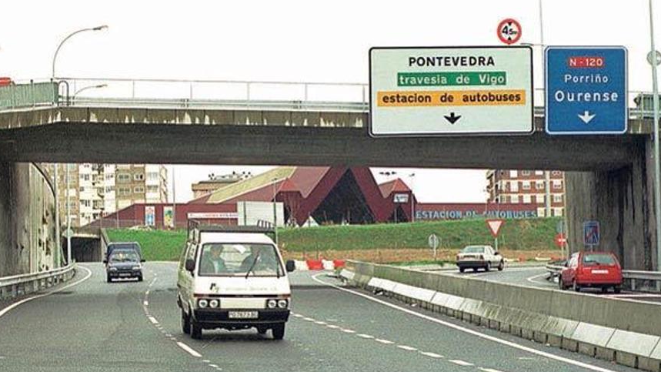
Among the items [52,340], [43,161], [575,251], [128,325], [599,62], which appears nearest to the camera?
[52,340]

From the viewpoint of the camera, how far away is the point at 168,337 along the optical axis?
22407 mm

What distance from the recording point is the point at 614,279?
136ft

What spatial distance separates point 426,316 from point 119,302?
11.7 metres

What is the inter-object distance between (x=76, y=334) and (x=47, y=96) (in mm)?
20742

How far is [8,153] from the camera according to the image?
45.1 m

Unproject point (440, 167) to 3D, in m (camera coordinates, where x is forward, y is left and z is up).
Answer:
(49.78, -4.23, 0.71)

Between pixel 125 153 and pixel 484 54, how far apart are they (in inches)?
538

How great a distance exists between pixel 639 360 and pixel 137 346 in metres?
8.15

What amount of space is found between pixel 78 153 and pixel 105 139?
1.43 metres

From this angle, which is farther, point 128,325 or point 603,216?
point 603,216

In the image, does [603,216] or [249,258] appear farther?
[603,216]

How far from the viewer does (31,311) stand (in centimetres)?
3235

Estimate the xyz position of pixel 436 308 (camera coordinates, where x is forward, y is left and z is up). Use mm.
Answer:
(30687, -2515, -2897)

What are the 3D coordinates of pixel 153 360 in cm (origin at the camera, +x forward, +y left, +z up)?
(1775, 242, -238)

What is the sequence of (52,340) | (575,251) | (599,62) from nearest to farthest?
(52,340), (599,62), (575,251)

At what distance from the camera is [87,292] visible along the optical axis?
46.2m

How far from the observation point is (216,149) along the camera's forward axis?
45314 mm

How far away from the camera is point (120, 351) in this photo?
1939cm

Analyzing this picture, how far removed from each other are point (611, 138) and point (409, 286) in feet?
47.2

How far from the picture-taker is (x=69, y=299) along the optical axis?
4013 cm

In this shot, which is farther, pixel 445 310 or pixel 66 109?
pixel 66 109

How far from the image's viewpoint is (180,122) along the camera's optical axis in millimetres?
43033
